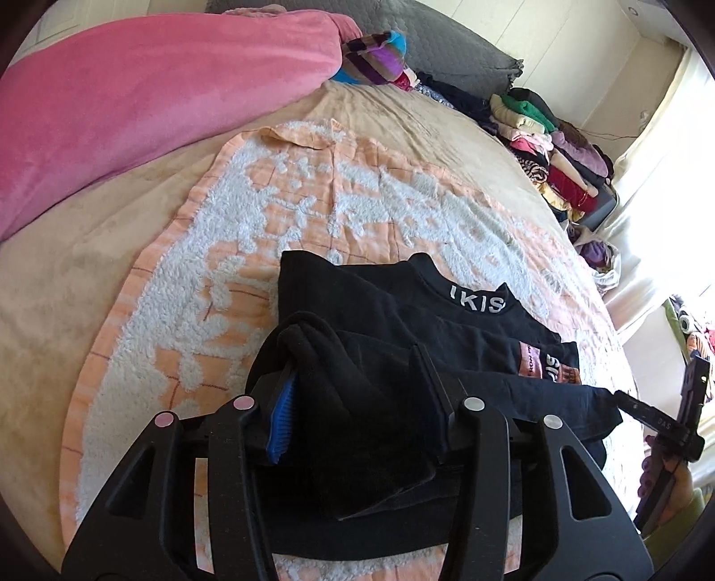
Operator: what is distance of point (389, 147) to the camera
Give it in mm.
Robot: Approx. 497 millimeters.
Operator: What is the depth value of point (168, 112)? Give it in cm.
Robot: Approx. 22.4 centimeters.
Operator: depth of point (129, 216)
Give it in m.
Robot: Approx. 0.192 meters.
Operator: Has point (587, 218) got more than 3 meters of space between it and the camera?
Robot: No.
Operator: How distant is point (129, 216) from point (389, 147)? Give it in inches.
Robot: Approx. 18.3 inches.
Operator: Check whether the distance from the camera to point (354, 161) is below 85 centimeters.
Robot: Yes.
